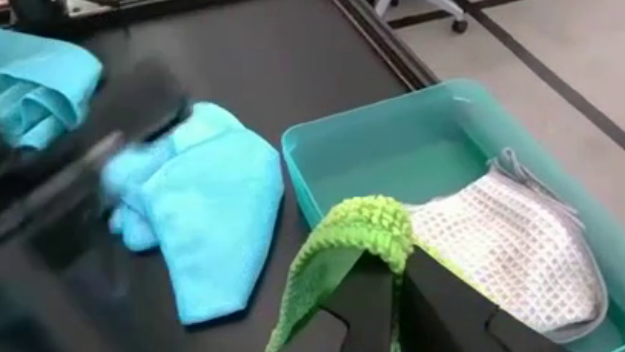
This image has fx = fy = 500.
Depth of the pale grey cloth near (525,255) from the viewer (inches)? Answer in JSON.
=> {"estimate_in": 13.6}
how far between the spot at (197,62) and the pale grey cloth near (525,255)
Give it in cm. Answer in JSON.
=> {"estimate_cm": 42.5}
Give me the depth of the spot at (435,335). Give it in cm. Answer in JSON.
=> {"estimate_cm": 7.1}
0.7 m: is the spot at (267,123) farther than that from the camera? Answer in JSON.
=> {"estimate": false}
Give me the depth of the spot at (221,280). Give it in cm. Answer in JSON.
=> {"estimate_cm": 37.6}
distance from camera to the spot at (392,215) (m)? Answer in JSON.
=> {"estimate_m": 0.099}
